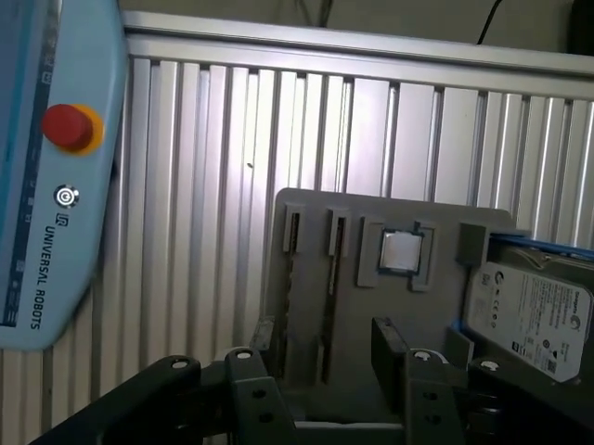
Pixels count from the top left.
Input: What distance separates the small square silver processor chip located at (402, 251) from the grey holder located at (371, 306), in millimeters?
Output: 55 millimeters
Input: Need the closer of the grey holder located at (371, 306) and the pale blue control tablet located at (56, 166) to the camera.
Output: the pale blue control tablet
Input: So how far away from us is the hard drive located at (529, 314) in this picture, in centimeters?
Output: 24.2 centimeters
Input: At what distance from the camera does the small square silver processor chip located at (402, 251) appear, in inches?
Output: 11.9 inches
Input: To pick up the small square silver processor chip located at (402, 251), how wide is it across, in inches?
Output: 1.3 inches
